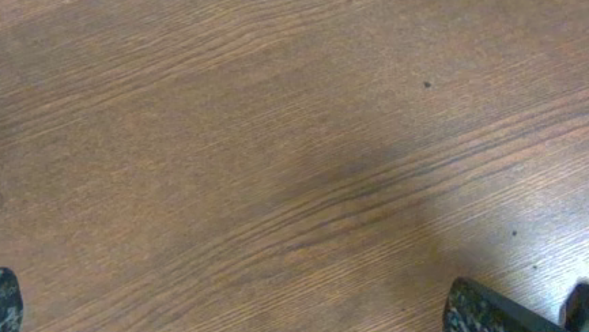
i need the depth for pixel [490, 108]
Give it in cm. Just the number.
37.4
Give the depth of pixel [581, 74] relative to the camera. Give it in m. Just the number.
0.390
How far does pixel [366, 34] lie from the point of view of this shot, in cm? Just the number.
37.8
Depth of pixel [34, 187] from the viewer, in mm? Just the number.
319
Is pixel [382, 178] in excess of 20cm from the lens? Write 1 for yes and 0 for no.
1
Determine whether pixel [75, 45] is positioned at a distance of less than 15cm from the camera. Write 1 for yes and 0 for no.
0
